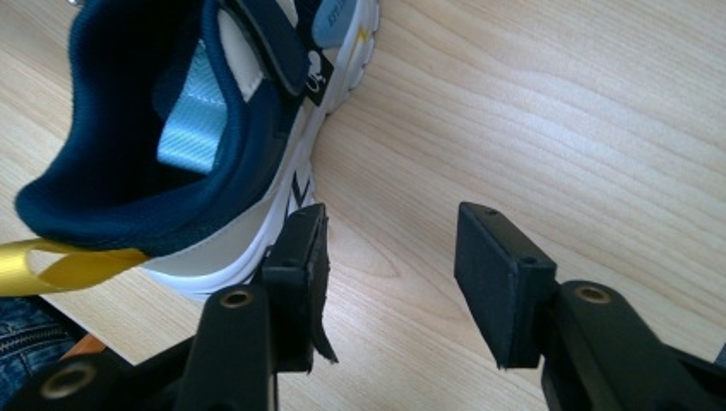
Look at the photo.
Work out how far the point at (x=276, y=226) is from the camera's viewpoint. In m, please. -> It's about 0.169 m away.
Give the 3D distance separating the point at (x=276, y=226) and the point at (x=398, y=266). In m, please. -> 0.064 m
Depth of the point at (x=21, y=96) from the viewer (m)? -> It's 0.227 m away.
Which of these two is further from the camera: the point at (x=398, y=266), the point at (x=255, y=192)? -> The point at (x=398, y=266), by depth.
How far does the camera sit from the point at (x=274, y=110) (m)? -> I'd estimate 0.131 m.
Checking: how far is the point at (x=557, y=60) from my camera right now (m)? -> The point at (x=557, y=60) sits about 0.187 m away.
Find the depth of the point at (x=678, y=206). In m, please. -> 0.174 m.
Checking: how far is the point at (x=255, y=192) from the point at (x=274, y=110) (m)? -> I get 0.031 m.
